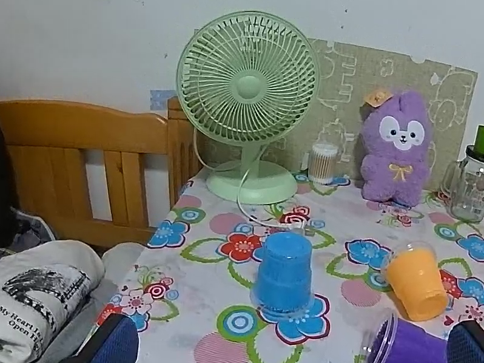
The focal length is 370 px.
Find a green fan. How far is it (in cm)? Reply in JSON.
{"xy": [247, 70], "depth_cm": 51.3}
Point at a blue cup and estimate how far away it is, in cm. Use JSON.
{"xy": [284, 275], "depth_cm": 40.3}
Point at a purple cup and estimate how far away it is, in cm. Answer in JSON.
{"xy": [402, 354], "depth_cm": 31.0}
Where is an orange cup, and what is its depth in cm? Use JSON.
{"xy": [412, 272], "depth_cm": 43.0}
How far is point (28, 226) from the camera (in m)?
0.832
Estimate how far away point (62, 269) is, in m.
0.578
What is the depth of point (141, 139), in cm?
75.4
